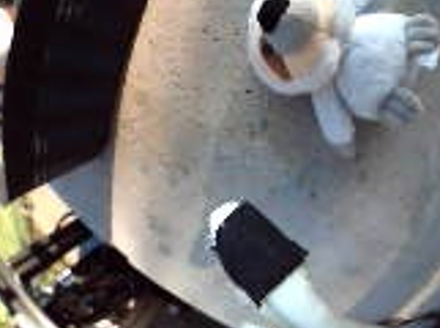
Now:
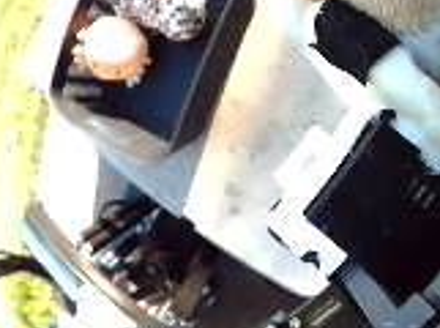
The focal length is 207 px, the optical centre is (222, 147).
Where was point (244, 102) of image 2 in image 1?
[152, 98]
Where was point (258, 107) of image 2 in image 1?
[171, 105]
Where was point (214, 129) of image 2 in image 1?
[120, 140]
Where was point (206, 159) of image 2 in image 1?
[118, 181]
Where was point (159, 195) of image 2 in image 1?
[86, 219]
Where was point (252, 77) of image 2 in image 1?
[161, 58]
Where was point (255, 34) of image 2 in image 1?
out of view
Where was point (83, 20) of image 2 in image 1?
out of view
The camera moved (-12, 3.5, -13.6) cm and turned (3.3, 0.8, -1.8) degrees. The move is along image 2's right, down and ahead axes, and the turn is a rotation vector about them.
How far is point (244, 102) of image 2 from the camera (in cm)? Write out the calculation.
In image 1: (152, 98)
Lens distortion: small
With the camera's turn undone = (152, 98) rotated by (-3.3, -0.8, 1.8) degrees = (151, 108)
Parallax in x = 151 − 244 = -93 px
Pixels from centre = 151 − 222 = -71 px
Depth = (focal length × move right − pixels from centre × move ahead) / parallax = (207 × (-12) − (-71) × (-13.6)) / (-93) = (-2484 − 965.6) / (-93) = -3449.6 / (-93) = 37.1 cm
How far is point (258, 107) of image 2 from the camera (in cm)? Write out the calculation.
In image 1: (171, 105)
Lens distortion: small
With the camera's turn undone = (171, 105) rotated by (-3.3, -0.8, 1.8) degrees = (170, 116)
Parallax in x = 170 − 258 = -88 px
Pixels from centre = 170 − 222 = -52 px
Depth = (focal length × move right − pixels from centre × move ahead) / parallax = (207 × (-12) − (-52) × (-13.6)) / (-88) = (-2484 − 707.2) / (-88) = -3191.2 / (-88) = 36.3 cm
